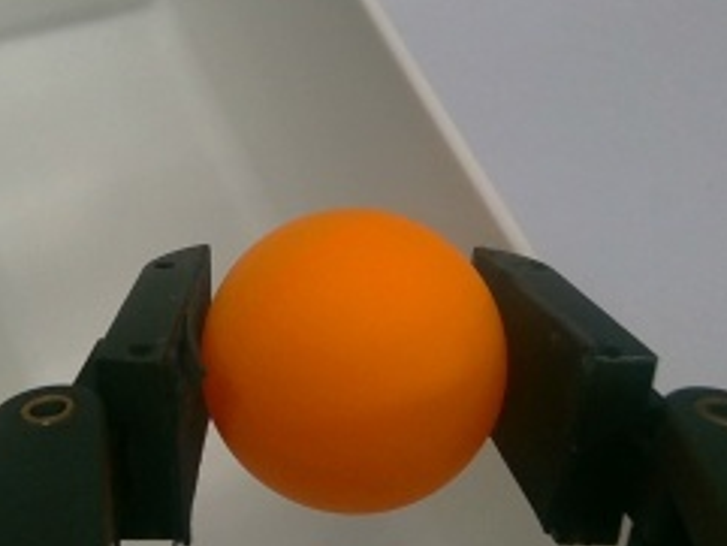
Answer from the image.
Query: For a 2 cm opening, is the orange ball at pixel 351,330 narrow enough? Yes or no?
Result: No
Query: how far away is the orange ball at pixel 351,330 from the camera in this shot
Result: About 0.083 m
